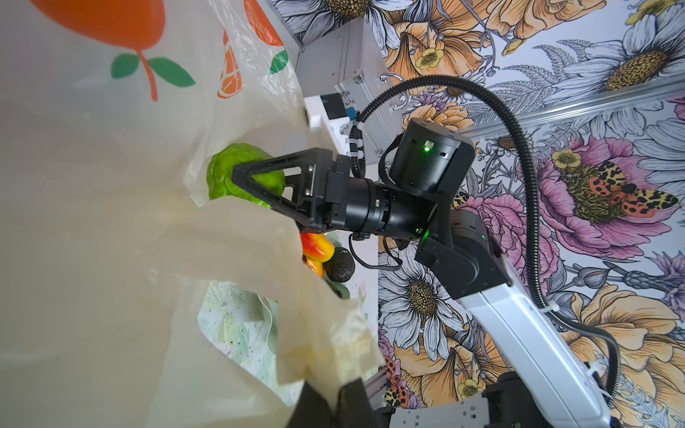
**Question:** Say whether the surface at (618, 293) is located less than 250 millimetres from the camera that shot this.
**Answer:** no

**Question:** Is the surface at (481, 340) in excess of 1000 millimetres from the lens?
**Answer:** no

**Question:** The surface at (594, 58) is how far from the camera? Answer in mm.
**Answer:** 584 millimetres

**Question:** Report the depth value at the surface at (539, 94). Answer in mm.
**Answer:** 694 millimetres

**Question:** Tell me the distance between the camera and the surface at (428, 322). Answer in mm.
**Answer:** 771 millimetres

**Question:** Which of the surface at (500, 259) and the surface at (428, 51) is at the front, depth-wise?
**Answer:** the surface at (500, 259)

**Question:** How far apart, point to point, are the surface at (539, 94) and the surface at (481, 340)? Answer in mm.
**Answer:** 684 millimetres

